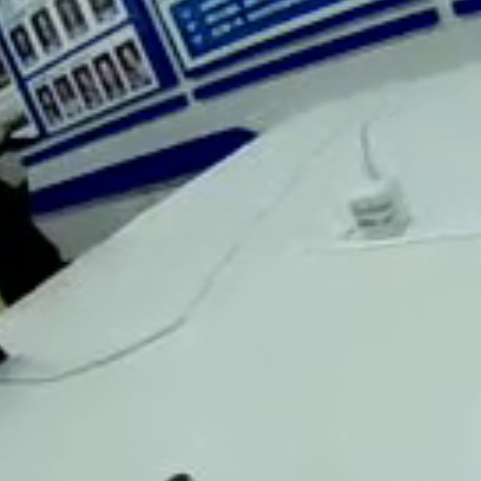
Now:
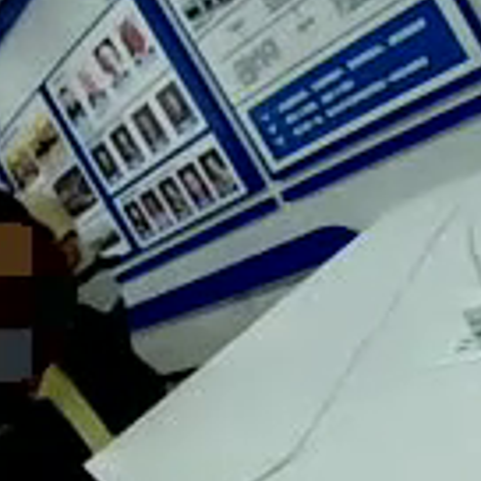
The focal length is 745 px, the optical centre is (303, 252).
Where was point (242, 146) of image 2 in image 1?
[159, 41]
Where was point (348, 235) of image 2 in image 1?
[249, 136]
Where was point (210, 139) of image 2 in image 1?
[129, 31]
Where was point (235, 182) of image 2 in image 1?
[148, 75]
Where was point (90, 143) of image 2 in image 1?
[9, 23]
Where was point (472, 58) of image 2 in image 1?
out of view
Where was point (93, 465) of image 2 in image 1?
out of view
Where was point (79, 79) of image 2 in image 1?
out of view
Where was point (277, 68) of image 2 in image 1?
out of view
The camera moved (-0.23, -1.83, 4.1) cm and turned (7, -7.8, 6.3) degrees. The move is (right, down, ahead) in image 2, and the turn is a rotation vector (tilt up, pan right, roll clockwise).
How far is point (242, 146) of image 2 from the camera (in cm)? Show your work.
Same point in image 1: (159, 41)
Lens distortion: too large to triangulate
Estimated depth ≈ 313.7 cm
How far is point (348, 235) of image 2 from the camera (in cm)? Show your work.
Same point in image 1: (249, 136)
Lens distortion: small
Corrected for the turn = (249, 136) rotated by (-7, 7.8, -6.3) degrees = (343, 229)
Disparity in y = 229 - 235 = -6 px, too small to triangulate
Estimated depth ≈ 304.4 cm
